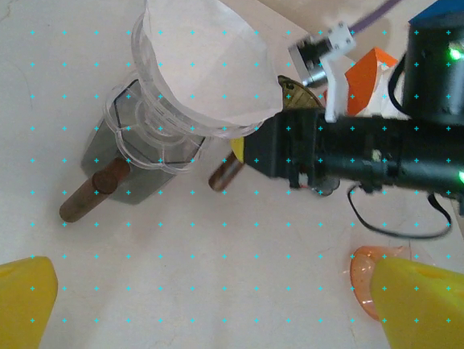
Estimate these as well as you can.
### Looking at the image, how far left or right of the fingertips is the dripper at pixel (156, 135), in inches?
left by 2

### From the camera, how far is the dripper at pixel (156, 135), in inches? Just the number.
10

